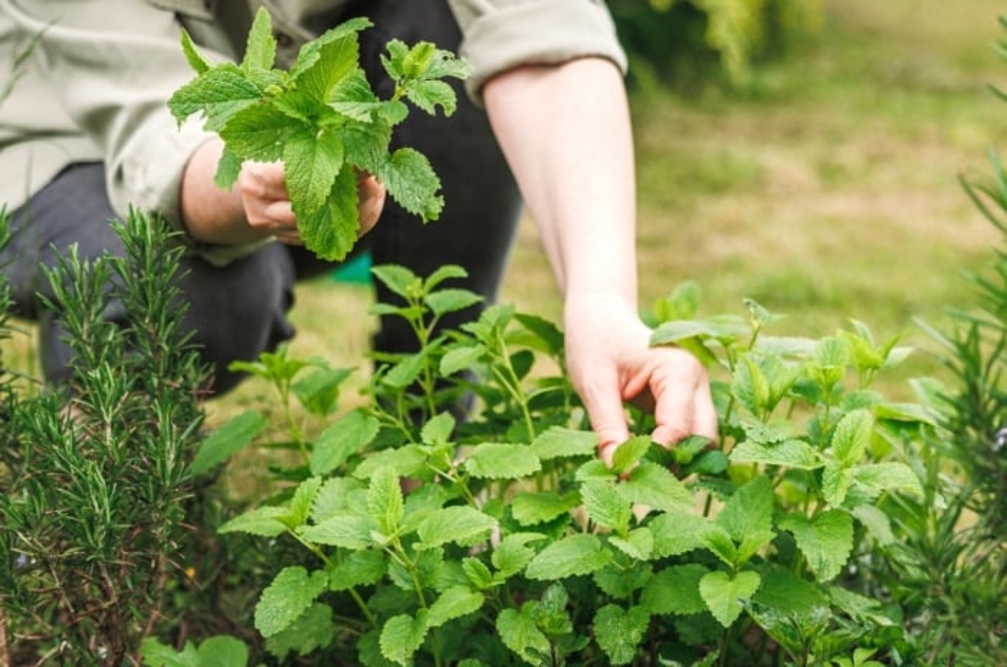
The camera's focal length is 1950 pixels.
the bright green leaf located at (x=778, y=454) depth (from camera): 130.7 cm
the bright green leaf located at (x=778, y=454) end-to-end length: 6.0 cm
